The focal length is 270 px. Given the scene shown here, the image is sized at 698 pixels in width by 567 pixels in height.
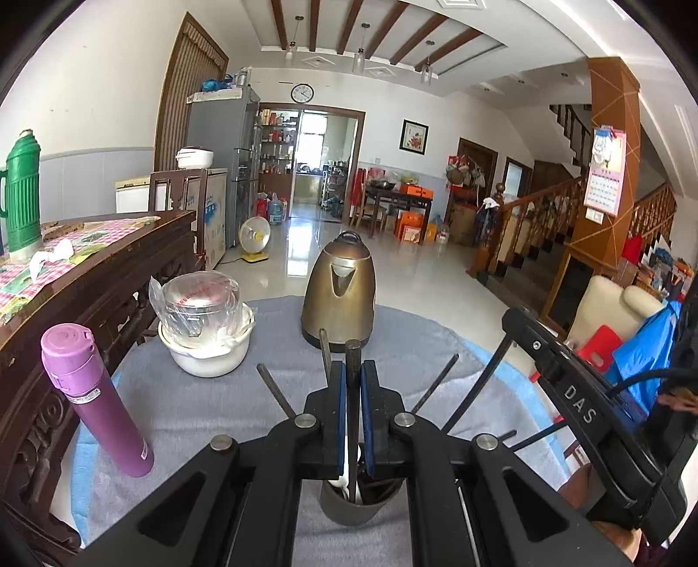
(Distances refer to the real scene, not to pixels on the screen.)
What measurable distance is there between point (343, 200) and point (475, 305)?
3.137m

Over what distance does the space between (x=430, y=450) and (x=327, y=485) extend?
0.200 m

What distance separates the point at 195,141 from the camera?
205.2 cm

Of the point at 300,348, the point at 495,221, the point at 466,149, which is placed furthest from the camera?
the point at 466,149

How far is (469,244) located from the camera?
4.370m

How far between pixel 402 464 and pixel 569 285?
8.155 feet

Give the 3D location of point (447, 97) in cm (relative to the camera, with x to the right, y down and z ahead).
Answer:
(176.7, -356.4, 350.8)

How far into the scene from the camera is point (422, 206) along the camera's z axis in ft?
12.651

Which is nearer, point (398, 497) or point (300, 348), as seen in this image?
point (398, 497)

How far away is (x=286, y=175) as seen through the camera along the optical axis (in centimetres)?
399.5

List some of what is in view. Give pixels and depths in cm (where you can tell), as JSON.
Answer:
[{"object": "grey cloth", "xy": [244, 405], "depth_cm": 38.1}, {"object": "bronze kettle", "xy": [339, 292], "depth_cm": 48.9}, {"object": "green thermos", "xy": [20, 191]}, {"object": "purple flask", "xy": [94, 396]}, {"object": "dark chopstick", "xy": [352, 353]}, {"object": "white spoon", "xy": [344, 483]}]

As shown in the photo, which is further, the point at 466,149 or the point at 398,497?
the point at 466,149

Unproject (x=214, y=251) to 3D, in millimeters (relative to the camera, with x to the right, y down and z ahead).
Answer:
(-1156, -412, 2103)

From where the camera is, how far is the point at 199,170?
1.187 meters

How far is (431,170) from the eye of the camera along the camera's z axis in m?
4.204

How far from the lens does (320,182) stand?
4.414 m

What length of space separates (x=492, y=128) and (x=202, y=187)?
515.7 centimetres

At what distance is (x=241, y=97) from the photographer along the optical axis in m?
1.929
